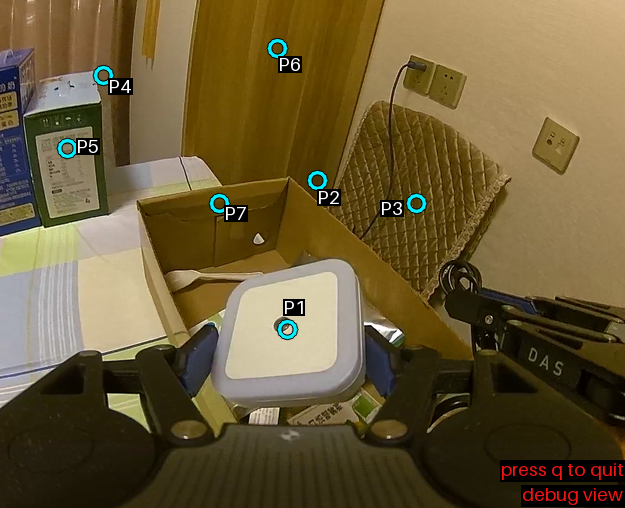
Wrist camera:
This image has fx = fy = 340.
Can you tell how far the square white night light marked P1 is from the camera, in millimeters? 134 mm
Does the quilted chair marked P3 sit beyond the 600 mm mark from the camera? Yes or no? yes
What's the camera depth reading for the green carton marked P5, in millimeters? 394 mm
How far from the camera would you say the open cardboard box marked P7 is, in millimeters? 414 mm
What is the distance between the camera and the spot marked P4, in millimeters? 1042 mm
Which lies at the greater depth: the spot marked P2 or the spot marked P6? the spot marked P2
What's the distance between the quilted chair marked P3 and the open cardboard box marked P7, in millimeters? 510 mm
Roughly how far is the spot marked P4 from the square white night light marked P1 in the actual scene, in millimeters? 1431 mm
